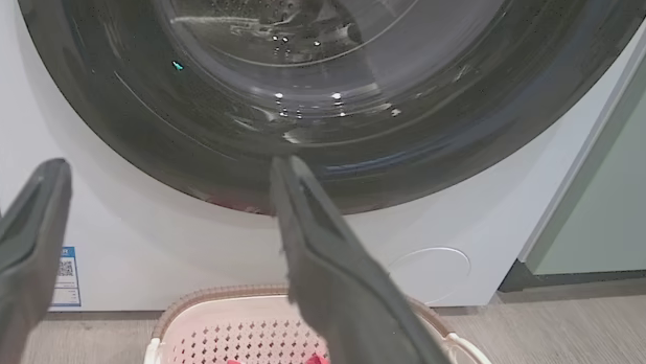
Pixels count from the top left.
| pixel x=154, y=217 depth estimate | 21.2 inches |
| pixel x=62, y=55 depth estimate | 14.4 inches |
| pixel x=387, y=32 camera depth | 19.0 inches |
| depth to pixel x=556, y=50 | 18.4 inches |
